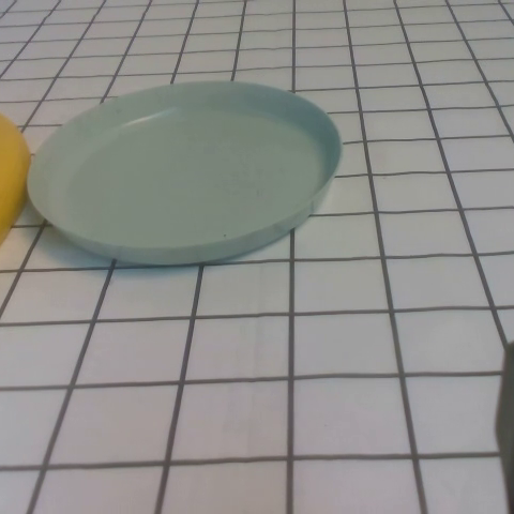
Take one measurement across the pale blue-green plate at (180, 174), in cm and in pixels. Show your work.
Real size ≈ 19.0 cm
Edges: (29, 172), (334, 172)
Apparent size = 334 − 29 = 305 px
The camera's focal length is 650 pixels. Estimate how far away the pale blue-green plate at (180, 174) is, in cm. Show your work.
Depth = focal length × real size / apparent size = 650 × 19.0 / 305 = 40.5 cm
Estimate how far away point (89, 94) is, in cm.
53.4
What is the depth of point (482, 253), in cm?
36.0
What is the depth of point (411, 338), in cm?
31.4
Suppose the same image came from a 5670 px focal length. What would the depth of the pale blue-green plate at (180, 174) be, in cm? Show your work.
Depth = focal length × real size / apparent size = 5670 × 19.0 / 305 = 353.2 cm
